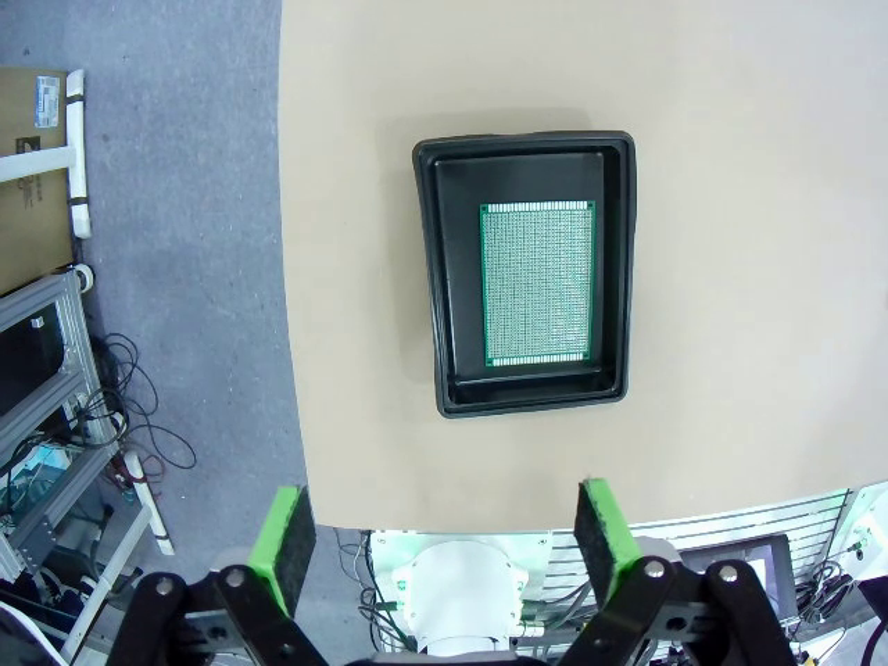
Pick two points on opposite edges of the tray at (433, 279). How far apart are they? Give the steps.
Physical size ≈ 13.4 cm
Opposite edges: (429, 280), (631, 260)
Size in the image = √((631 - 429)² + (280 - 260)²) = 203 px
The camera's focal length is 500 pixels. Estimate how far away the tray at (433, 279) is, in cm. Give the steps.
Distance from the camera = focal length × physical size / size in the image = 500 × 13.4 / 203 = 33.0 cm
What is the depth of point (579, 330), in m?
0.363
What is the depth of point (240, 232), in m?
1.220
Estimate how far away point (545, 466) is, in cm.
41.4
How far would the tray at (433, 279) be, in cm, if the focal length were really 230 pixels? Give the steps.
Distance from the camera = focal length × physical size / size in the image = 230 × 13.4 / 203 = 15.2 cm
